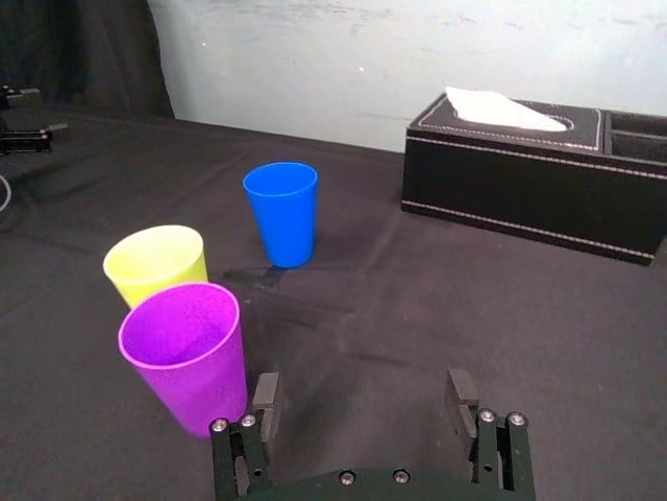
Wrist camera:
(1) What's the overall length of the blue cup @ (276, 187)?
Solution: approximately 0.096m
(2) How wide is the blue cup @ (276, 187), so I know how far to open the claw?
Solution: approximately 0.052m
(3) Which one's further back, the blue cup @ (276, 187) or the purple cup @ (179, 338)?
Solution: the blue cup
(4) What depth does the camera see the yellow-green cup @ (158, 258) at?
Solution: approximately 0.301m
